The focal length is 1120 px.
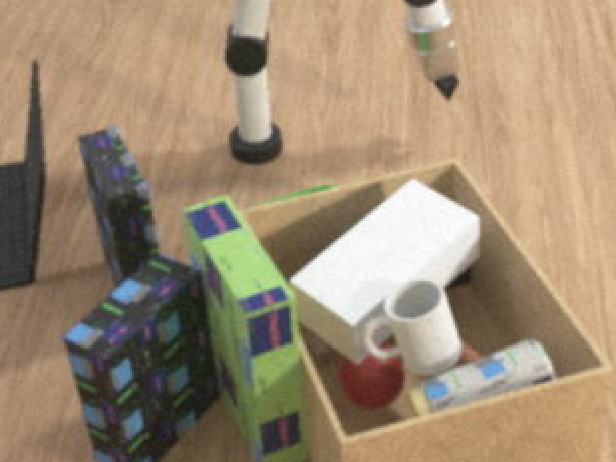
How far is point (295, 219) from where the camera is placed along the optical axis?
1454 millimetres

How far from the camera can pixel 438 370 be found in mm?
1278

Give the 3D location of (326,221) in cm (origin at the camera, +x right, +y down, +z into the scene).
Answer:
(2.3, -1.2, 147.2)

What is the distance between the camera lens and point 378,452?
1.154 metres

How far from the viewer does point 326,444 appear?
1.212 meters

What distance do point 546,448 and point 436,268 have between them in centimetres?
24.7

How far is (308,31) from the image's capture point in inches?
82.64

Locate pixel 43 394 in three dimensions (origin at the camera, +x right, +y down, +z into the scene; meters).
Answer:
(-0.340, 0.210, 1.427)

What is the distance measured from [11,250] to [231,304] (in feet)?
1.860

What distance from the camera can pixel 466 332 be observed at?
147.4 cm

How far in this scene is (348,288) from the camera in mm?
1311

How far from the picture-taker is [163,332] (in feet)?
4.096

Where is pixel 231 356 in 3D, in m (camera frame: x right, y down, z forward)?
(-0.087, 0.143, 1.281)

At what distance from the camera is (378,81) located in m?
1.953

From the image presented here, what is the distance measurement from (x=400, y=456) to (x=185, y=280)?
0.308 meters
